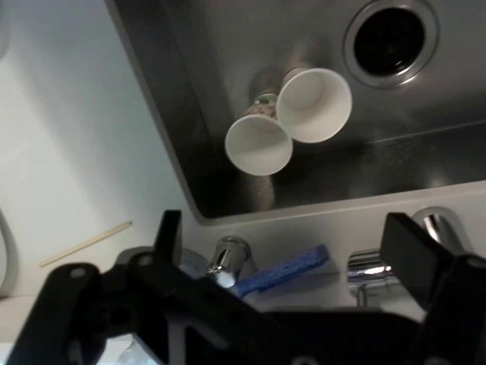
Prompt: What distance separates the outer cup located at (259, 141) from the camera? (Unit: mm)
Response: Roughly 516 mm from the viewpoint.

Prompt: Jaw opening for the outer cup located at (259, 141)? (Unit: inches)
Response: About 3.1 in across.

